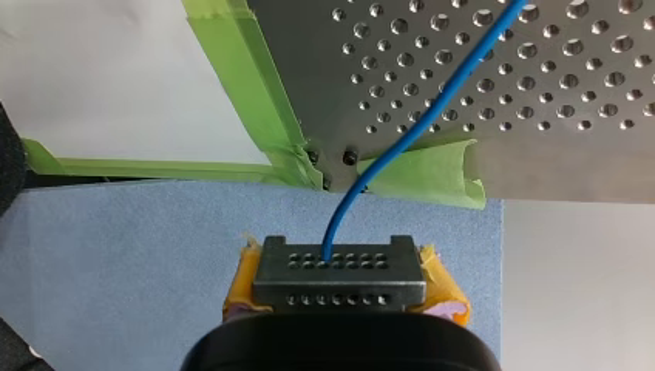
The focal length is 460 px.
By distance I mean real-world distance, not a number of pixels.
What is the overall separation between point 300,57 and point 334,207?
172mm

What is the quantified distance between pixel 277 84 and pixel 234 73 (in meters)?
0.029

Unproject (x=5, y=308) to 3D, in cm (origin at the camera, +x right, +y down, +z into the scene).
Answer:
(-42.5, 14.4, 61.0)

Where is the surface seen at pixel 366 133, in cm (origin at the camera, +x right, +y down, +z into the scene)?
(2.5, -4.3, 31.0)

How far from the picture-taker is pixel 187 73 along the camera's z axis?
1.023ft

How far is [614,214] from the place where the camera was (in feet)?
1.298

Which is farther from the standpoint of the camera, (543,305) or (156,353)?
(156,353)

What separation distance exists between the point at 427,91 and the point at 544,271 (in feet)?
0.937

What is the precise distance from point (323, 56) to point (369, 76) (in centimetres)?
2.9

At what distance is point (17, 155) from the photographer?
449mm

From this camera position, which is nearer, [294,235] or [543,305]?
[294,235]

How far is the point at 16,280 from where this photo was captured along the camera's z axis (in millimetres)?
570

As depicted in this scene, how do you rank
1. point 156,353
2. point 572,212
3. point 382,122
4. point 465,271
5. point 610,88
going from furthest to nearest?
point 156,353 > point 465,271 > point 572,212 > point 382,122 > point 610,88

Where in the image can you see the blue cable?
(433, 108)

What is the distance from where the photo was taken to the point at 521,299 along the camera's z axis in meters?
0.509

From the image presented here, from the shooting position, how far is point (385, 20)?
0.240 meters

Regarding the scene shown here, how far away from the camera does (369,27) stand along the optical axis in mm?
245

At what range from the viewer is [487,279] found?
451 mm
